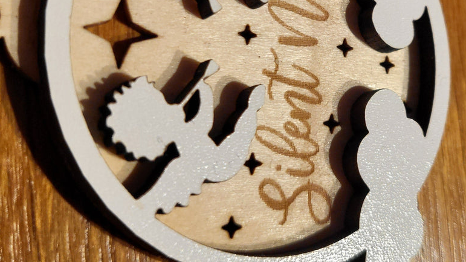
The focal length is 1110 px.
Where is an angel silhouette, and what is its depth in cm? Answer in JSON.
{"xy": [181, 130], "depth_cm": 21.9}
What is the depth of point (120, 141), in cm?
21.1
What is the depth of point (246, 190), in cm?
23.0
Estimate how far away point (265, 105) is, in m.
0.24
